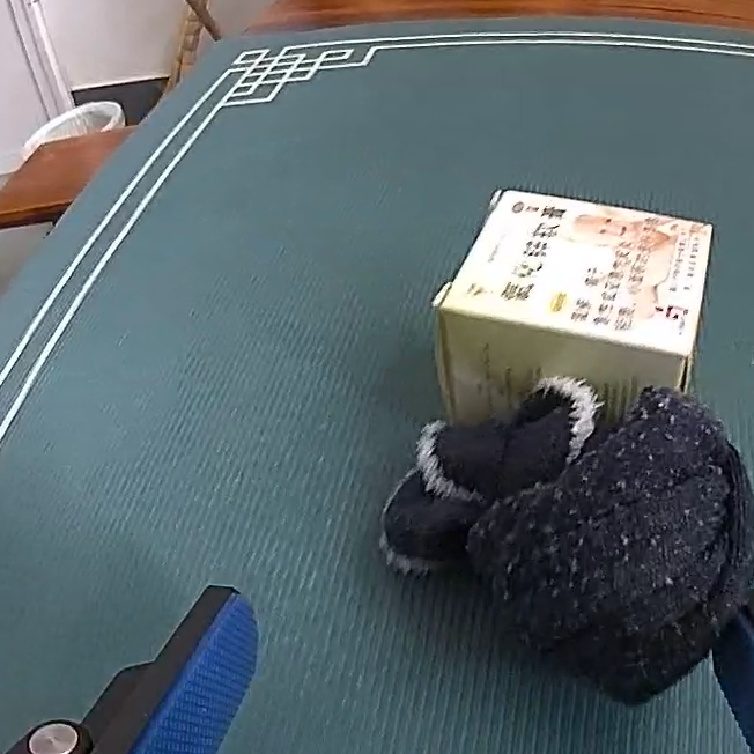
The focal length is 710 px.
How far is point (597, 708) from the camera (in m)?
0.13
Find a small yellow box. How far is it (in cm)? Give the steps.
Position in the image: (564, 286)
Edges: (435, 299), (696, 335)
Size in pixels = √((696 − 435)² + (335 − 299)²) = 263 px
True size ≈ 5.0 cm
Distance from the camera = focal length × true size ÷ size in pixels = 710 × 5.0 ÷ 263 = 13.5 cm
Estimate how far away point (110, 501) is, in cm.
16.4
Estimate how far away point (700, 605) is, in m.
0.10
